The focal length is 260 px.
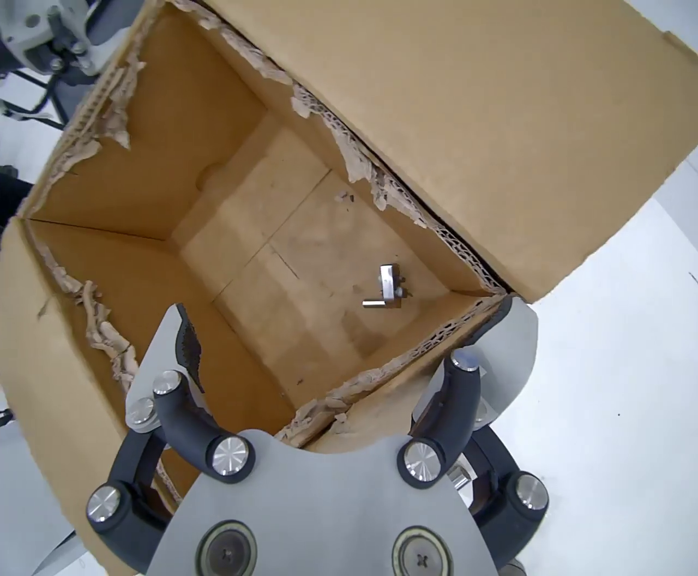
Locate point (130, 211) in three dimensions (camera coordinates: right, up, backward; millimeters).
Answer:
(-213, 69, -265)

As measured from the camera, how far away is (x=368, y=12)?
0.366ft

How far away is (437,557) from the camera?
0.043 m

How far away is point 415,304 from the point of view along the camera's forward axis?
262mm

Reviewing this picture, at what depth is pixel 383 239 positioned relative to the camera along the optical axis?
271 mm

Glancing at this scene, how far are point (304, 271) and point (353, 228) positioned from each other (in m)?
0.071

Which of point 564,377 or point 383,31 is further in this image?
point 564,377

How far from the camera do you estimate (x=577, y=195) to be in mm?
91

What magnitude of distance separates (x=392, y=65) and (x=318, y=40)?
40 millimetres

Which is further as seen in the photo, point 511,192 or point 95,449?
point 95,449

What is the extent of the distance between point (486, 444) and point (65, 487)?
0.274 meters

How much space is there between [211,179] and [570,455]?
0.474 m

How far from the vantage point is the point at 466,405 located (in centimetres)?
7.0

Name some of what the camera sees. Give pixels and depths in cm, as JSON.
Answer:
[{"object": "box", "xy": [108, 208], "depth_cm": 24.4}]

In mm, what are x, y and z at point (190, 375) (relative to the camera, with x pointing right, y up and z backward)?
(-48, -32, -85)

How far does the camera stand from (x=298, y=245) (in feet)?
0.971

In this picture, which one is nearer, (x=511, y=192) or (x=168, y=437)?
(x=168, y=437)

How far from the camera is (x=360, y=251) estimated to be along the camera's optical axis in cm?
27.8
